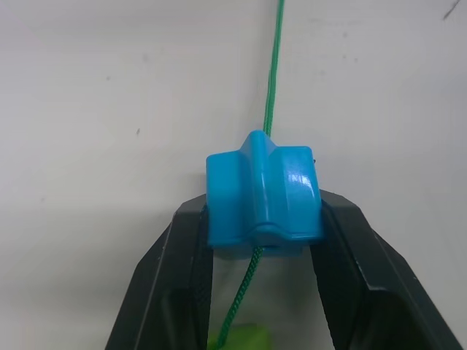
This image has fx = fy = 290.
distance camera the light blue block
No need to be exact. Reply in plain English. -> Close to 7 centimeters.
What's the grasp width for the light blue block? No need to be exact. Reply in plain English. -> It measures about 3 centimeters.
